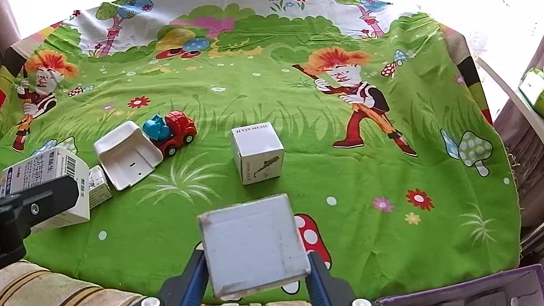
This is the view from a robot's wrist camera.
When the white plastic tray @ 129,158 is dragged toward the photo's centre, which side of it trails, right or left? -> left
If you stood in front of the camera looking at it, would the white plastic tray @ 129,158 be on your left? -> no
